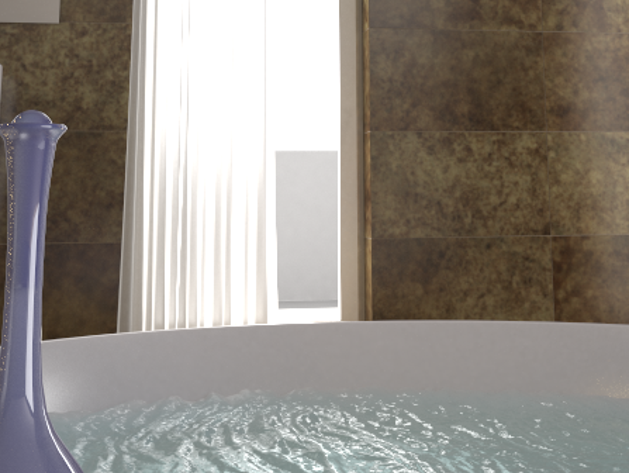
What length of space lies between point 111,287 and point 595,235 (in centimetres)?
166

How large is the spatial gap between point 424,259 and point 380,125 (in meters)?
0.47

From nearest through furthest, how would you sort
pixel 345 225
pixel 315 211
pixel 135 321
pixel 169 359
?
pixel 169 359 → pixel 135 321 → pixel 345 225 → pixel 315 211

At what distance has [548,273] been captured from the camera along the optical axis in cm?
431

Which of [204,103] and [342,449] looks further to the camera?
[204,103]

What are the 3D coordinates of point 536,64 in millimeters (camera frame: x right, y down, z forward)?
(790, -601, 4289)

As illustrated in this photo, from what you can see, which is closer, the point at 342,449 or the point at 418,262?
the point at 342,449

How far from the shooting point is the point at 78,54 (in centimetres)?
404

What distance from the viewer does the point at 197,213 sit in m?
4.08

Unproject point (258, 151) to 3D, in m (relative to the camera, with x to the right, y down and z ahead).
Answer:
(-0.19, -0.28, 4.09)

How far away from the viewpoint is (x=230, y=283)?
409 centimetres

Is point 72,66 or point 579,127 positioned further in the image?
point 579,127

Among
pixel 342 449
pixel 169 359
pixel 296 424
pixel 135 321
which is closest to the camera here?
pixel 342 449

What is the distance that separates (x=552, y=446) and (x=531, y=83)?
2.42 m

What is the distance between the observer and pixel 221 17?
407cm

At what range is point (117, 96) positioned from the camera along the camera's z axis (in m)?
4.06

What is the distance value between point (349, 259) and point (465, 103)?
0.67 metres

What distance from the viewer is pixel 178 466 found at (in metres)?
1.92

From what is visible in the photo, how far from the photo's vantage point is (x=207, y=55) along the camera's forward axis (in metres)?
4.08

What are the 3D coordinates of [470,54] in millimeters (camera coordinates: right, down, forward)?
(549, -630, 4251)

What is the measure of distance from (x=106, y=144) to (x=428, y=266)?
115cm

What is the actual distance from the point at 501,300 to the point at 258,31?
4.05ft

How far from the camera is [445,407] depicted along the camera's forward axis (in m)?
2.46
